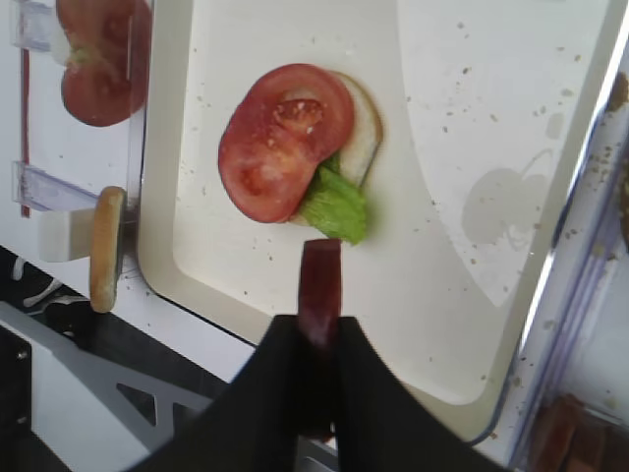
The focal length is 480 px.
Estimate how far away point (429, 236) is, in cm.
25.6
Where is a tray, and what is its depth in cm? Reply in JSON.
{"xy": [487, 117], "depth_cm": 23.2}
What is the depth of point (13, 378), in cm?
43.7
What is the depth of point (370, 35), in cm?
25.5
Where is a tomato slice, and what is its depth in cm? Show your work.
Location: (293, 118)
Opposite edges: (234, 203), (328, 73)
Size in the image = √((328 − 234)² + (203 − 73)²) = 160 px
Actual size ≈ 9.0 cm
Depth = focal length × actual size ÷ size in the image = 480 × 9.0 ÷ 160 = 27.0 cm
